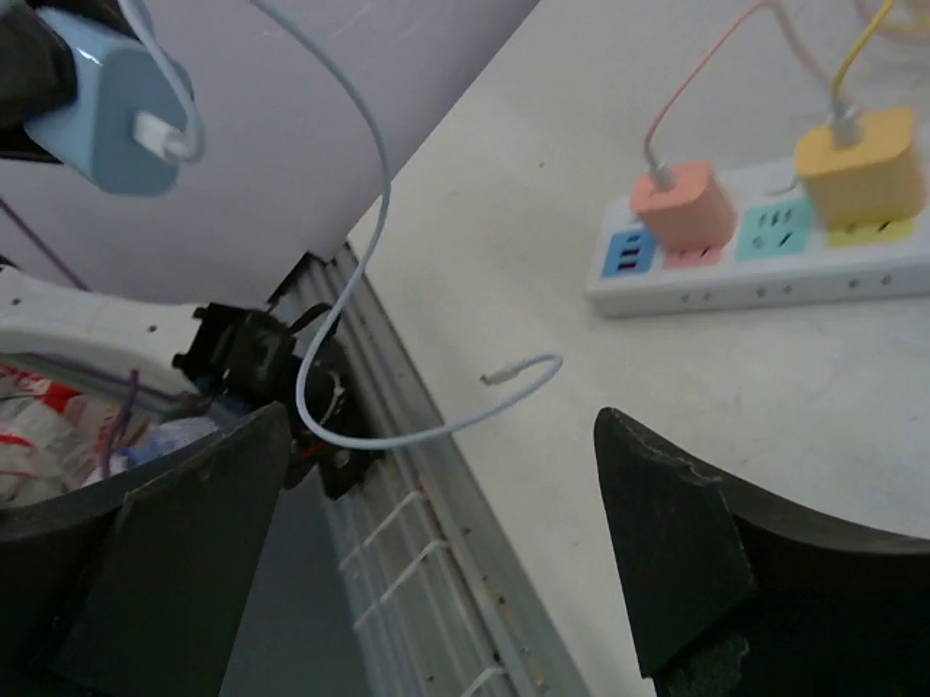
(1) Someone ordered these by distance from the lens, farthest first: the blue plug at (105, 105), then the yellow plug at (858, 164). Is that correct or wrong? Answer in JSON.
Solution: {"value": "wrong"}
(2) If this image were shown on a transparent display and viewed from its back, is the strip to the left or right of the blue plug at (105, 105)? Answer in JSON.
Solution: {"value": "left"}
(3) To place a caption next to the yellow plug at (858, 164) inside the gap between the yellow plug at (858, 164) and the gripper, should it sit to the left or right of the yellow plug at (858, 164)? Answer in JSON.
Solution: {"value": "left"}
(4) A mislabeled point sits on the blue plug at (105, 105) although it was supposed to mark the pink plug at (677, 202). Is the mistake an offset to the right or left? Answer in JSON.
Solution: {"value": "left"}
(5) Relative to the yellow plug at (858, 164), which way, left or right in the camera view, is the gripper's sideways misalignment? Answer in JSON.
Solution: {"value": "left"}
